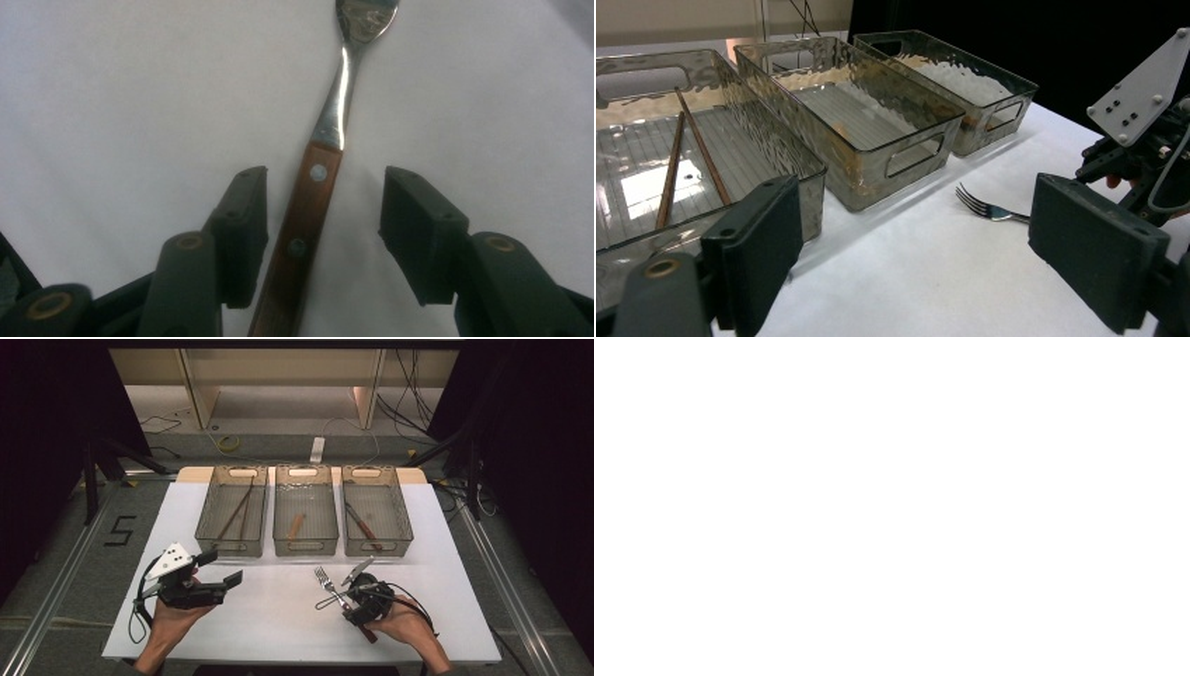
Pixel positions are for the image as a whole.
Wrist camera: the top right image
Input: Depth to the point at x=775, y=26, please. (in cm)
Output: Close to 144.0 centimetres.
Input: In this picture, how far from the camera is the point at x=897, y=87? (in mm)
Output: Somewhere near 404 millimetres.
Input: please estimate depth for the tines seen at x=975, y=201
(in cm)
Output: Depth: 33.9 centimetres.
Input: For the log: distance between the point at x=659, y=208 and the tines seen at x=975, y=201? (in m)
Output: Roughly 0.301 metres in a straight line.
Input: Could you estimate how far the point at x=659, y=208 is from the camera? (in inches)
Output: Close to 10.1 inches.
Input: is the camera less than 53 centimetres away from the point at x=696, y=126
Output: Yes
